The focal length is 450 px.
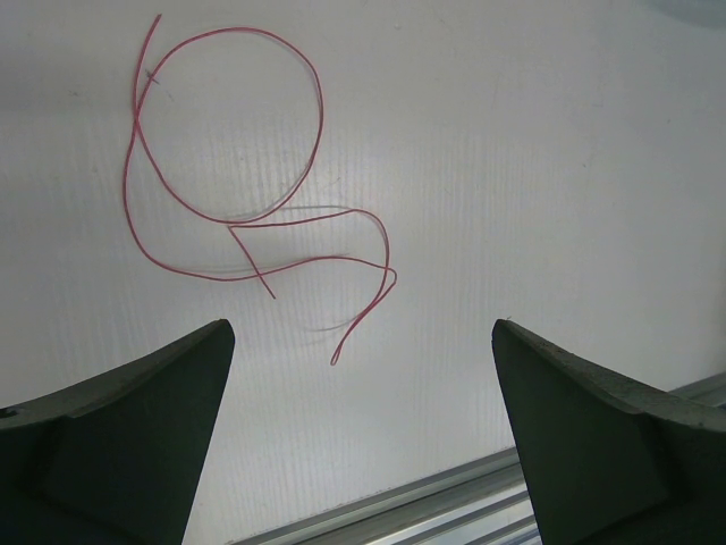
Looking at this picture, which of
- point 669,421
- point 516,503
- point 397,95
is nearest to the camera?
point 669,421

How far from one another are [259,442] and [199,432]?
16.2 centimetres

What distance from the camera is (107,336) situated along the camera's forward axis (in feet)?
0.733

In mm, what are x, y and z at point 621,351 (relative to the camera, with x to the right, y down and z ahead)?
(230, 65, 398)

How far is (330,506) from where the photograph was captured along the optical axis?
0.304 m

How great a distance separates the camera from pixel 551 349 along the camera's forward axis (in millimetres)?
114

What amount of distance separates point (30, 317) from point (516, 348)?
0.714 ft

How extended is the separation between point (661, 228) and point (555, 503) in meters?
0.366

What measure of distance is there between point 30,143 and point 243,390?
6.30 inches

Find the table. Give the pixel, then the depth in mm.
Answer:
(545,170), 315 mm

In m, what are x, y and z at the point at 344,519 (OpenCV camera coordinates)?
(-0.015, 0.169, 0.312)

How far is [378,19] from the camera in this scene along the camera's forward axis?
0.244 m

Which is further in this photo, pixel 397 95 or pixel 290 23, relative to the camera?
pixel 397 95

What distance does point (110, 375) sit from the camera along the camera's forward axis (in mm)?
97

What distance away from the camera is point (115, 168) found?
0.209 m

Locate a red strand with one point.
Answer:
[233,225]

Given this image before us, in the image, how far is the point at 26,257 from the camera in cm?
20.2

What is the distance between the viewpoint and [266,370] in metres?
0.263

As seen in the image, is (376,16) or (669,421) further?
(376,16)
